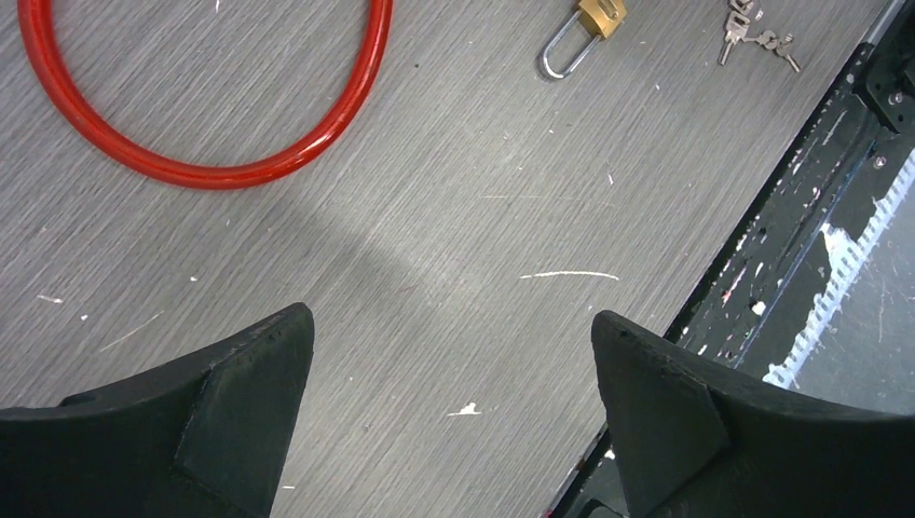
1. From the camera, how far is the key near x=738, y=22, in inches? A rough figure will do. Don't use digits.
Fourteen inches
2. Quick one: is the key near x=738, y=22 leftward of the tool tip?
No
